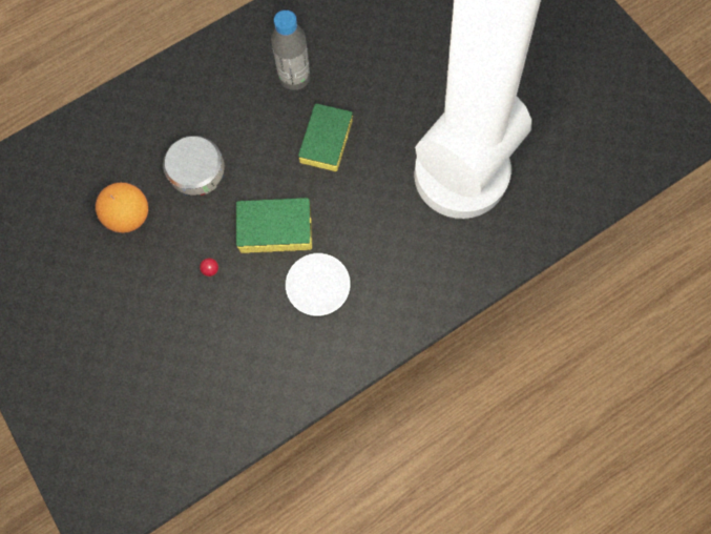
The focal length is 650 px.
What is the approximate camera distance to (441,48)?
1028 mm

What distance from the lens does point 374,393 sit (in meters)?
1.530

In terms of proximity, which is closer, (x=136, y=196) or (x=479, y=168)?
(x=479, y=168)

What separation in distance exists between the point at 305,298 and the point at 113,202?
0.958 feet

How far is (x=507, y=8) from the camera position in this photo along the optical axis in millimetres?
579

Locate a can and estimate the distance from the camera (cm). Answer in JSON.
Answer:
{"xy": [193, 165], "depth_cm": 93.4}

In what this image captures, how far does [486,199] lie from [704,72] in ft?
3.983

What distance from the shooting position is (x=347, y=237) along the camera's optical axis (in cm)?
93.8

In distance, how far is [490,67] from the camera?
0.655m

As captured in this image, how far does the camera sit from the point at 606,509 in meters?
1.454

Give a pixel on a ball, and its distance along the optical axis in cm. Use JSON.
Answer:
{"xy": [209, 267], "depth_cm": 90.1}

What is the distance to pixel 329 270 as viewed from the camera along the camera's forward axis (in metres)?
0.919

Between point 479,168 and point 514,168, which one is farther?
point 514,168

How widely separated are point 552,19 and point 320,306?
58.8cm

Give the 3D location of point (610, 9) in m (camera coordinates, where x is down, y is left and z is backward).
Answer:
(-0.405, -0.403, -1.045)

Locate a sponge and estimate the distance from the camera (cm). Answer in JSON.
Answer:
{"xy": [326, 137], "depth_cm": 95.8}

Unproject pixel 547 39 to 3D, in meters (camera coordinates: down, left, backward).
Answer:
(-0.355, -0.300, -1.031)

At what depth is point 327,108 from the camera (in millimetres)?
971

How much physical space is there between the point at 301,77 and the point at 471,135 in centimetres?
32.7
